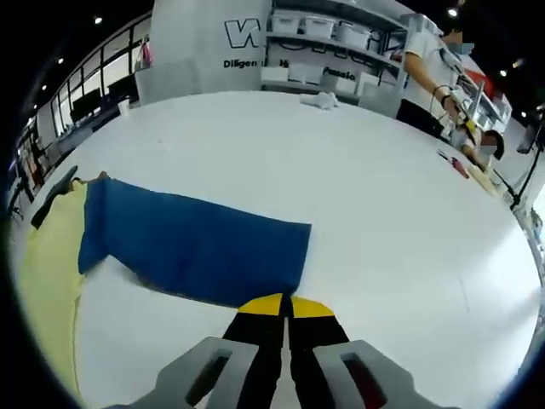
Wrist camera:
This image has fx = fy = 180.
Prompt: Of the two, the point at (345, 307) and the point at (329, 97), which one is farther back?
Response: The point at (329, 97), it's more distant.

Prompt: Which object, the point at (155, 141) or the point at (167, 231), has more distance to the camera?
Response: It would be the point at (155, 141).

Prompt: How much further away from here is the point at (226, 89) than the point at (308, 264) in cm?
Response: The point at (226, 89) sits 176.5 cm further back.

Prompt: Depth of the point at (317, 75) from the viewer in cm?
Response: 155.1 cm or so.

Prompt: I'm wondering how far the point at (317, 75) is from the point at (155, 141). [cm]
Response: About 199.2 cm.

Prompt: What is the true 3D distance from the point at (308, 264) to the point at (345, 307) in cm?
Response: Close to 4.7 cm.

